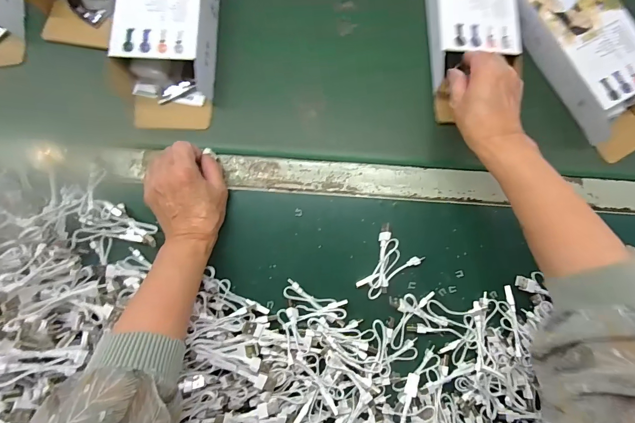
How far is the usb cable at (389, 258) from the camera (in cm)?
39.5
